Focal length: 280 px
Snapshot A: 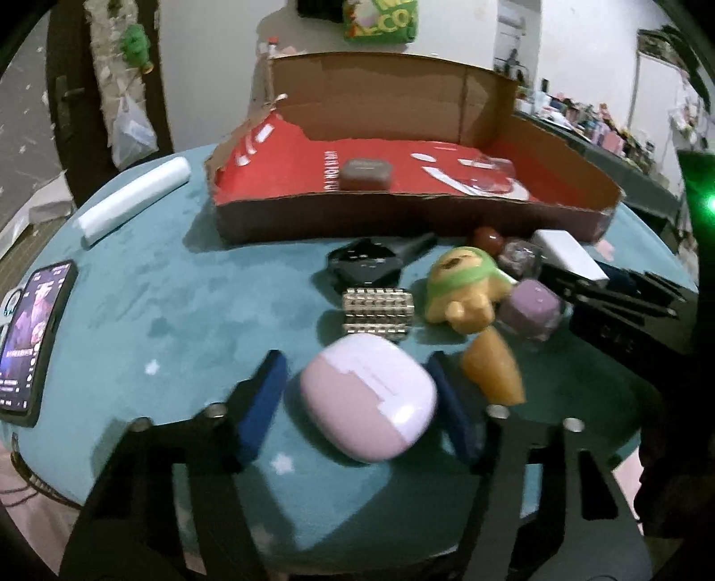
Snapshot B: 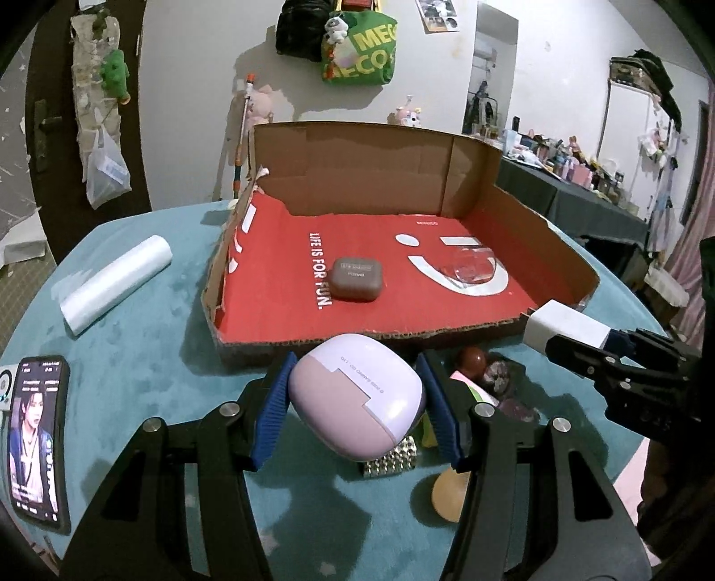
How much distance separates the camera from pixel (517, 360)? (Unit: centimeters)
20.9cm
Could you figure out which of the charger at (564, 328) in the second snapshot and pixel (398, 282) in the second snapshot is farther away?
Pixel (398, 282) in the second snapshot
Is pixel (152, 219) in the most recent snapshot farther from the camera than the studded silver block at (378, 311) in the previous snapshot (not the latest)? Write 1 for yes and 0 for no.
1
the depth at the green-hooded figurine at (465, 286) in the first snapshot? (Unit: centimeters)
12.1cm
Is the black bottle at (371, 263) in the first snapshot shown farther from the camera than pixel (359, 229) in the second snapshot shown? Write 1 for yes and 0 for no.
0
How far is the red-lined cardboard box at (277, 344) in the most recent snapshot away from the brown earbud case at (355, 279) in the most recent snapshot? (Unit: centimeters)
10.6cm
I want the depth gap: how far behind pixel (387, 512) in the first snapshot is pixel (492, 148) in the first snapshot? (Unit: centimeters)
29.4cm
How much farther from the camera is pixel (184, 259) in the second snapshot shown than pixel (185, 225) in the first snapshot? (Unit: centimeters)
8.0cm
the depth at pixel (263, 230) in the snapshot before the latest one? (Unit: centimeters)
17.6cm
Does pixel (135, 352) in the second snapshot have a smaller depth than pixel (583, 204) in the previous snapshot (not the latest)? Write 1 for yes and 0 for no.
1
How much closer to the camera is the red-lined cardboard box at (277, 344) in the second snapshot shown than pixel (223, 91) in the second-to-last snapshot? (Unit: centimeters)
86.7cm
